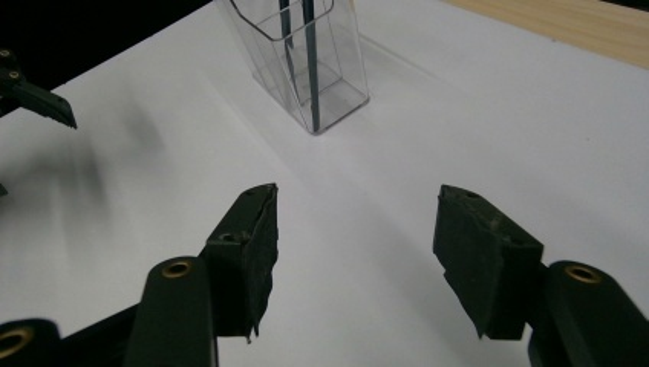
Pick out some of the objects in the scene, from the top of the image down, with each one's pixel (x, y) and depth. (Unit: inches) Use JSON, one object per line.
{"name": "dark pen", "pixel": [309, 16], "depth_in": 9.4}
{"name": "clear plastic container", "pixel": [306, 54], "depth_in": 8.5}

